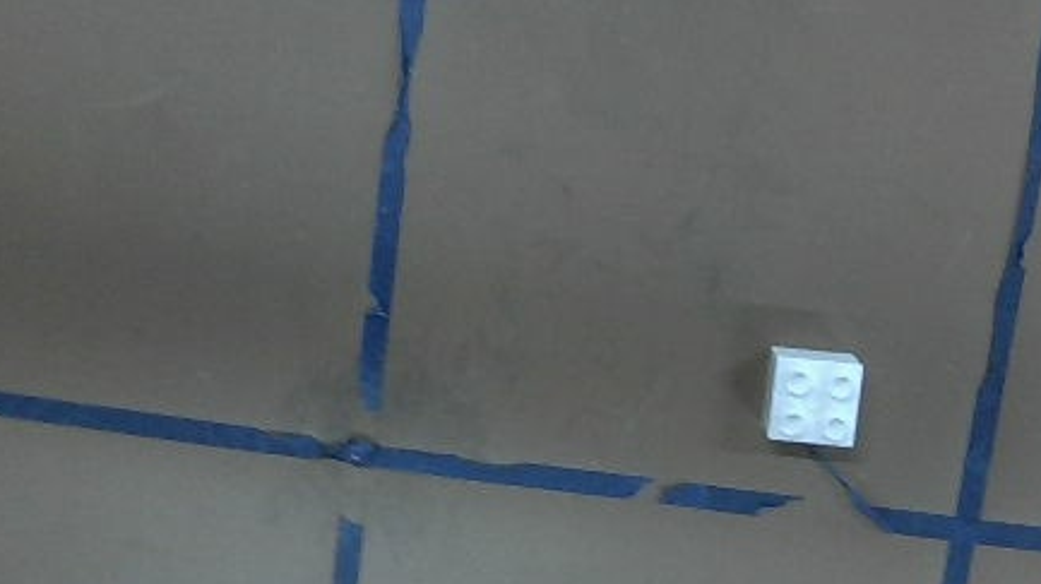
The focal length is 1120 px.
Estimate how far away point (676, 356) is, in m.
0.432
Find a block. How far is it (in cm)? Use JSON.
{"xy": [811, 383], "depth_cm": 40.8}
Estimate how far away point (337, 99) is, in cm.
42.3
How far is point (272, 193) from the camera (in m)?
0.428
